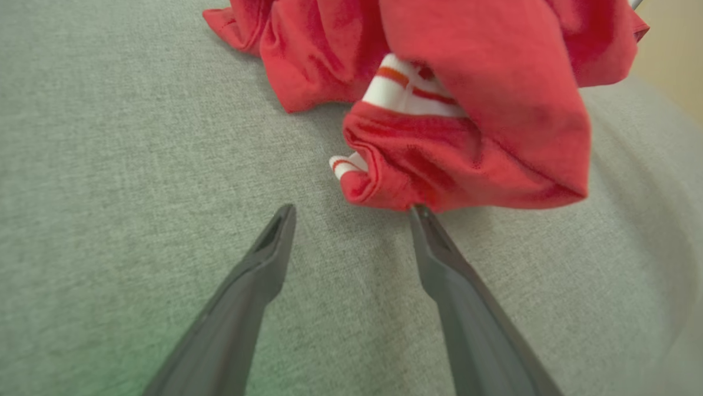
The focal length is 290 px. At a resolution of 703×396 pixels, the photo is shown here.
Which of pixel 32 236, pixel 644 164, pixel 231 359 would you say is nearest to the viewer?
pixel 231 359

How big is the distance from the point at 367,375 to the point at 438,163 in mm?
74

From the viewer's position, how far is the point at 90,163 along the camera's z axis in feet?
0.327

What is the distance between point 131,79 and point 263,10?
70 millimetres

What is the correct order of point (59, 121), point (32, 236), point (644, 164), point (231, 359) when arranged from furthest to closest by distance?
point (644, 164), point (59, 121), point (32, 236), point (231, 359)

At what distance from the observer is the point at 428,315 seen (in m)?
0.110

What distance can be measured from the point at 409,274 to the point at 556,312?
0.231 ft

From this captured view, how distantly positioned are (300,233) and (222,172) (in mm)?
40

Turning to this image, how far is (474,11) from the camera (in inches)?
2.99

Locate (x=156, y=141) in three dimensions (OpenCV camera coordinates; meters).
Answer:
(-0.079, -0.023, 0.112)

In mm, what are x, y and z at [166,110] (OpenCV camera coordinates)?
(-81, -38, 121)

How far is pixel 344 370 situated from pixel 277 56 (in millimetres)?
131

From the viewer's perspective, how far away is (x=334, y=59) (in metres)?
0.119

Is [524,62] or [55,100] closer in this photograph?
[524,62]

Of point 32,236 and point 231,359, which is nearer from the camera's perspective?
point 231,359

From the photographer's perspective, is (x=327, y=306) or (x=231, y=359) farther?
(x=327, y=306)

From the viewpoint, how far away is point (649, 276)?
0.158m

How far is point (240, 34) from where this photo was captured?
144 millimetres

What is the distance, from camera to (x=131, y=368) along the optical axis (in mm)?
76

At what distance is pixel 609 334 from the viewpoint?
129 mm

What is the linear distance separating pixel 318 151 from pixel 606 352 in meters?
0.156

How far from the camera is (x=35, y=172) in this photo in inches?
3.63

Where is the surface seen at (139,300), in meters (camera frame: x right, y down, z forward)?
(-0.064, 0.031, 0.084)
